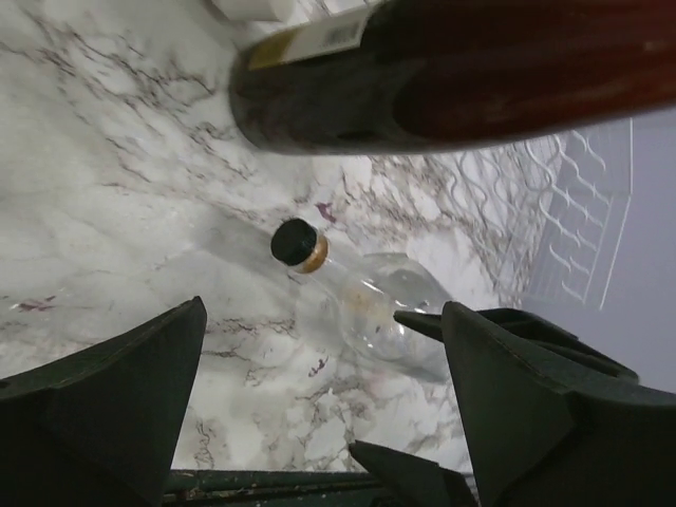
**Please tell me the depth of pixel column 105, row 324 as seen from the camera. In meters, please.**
Approximately 0.221 meters.

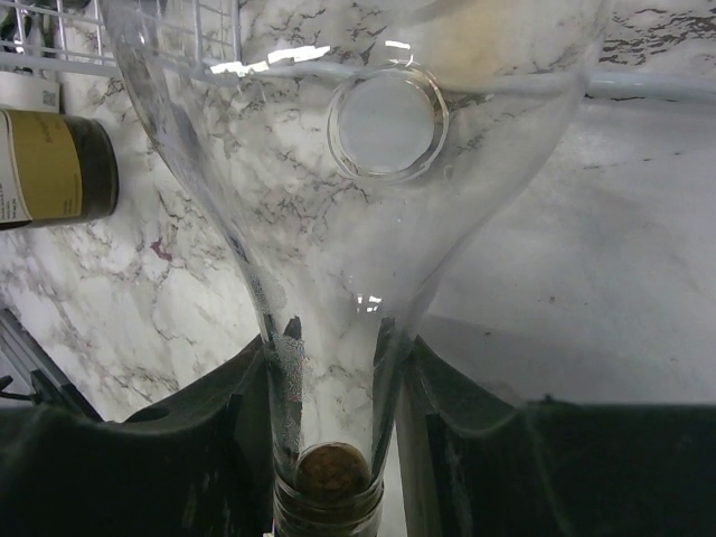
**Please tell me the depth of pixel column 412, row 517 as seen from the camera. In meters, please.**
Approximately 0.090 meters.

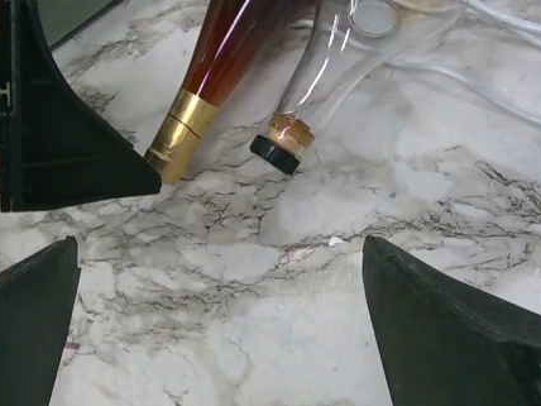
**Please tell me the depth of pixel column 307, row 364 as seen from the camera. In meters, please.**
Approximately 0.300 meters.

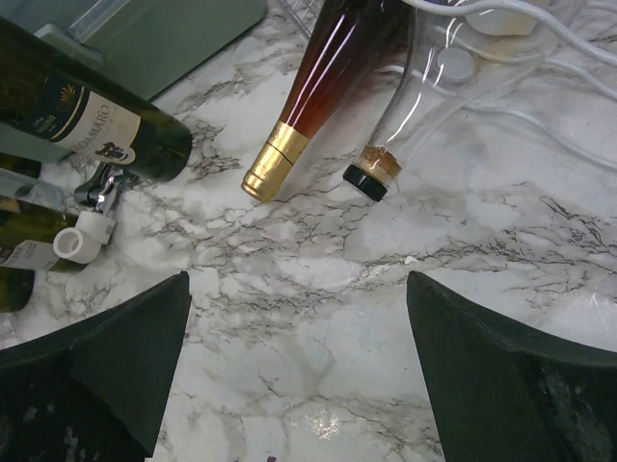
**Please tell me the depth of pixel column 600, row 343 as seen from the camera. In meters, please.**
Approximately 0.208 meters.

